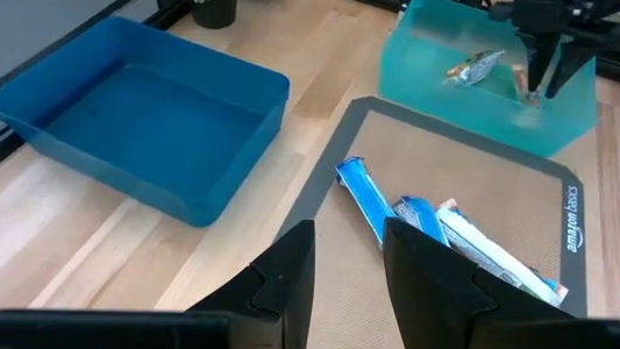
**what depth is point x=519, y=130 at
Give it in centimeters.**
I'd say 45.9 centimeters.

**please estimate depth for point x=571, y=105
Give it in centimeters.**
Close to 47.2 centimeters.

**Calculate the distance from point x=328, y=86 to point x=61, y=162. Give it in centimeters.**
Straight line: 33.3 centimeters.

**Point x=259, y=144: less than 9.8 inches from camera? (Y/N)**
N

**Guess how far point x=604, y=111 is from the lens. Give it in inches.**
Roughly 21.3 inches.

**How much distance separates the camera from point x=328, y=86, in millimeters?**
The depth is 516 millimeters.

